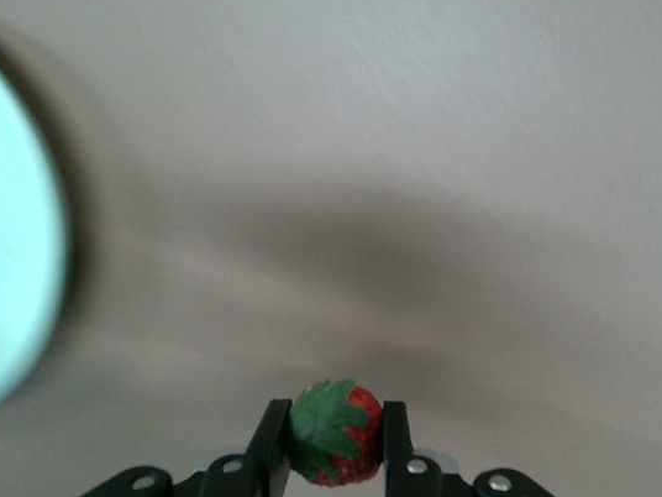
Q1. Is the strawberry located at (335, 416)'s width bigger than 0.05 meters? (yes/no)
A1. No.

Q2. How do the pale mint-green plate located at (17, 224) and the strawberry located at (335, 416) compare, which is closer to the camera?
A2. The strawberry.

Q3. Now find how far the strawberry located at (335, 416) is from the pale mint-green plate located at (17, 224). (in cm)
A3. 16.8 centimeters.

